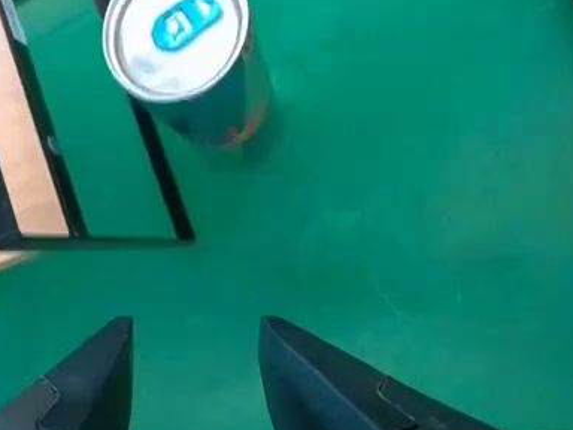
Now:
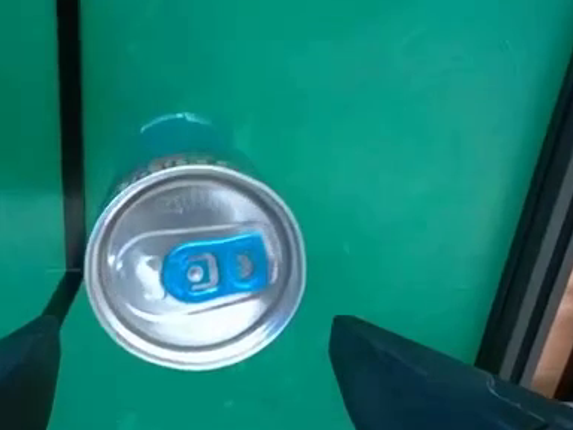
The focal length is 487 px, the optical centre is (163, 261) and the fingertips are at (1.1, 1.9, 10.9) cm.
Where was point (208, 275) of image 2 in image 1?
[181, 24]
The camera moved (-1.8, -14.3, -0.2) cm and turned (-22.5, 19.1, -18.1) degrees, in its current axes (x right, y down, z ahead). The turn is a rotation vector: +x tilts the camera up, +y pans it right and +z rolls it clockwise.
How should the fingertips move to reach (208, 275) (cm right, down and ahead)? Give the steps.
In image 1: (181, 24)
Lens distortion: small
Without the rotation = (181, 24) rotated by (22.5, -19.1, 18.1) degrees = (133, -298)
Disparity in y = -298 - 275 = -573 px
Pixels from centre = -298 - 261 = -559 px
Depth = (focal length · move down - pixels from centre · move ahead) / disparity = (487 · (-14.3) - (-559) · (-0.2)) / (-573) = (-6964.1 - 111.8) / (-573) = -7075.9 / (-573) = 12.3 cm
Right of the camera = (x - centre x) · depth / focal length = (208 - 163) · 12.3 / 487 = 1.1 cm
Down from the camera = (y - centre y) · depth / focal length = (275 - 261) · 12.3 / 487 = 0.4 cm
Offset = (right, down, depth) - fingertips = (1.1, 0.4, 12.3) - (1.1, 1.9, 10.9) = (0.0, -1.5, 1.4) cm
Between the fingers? no
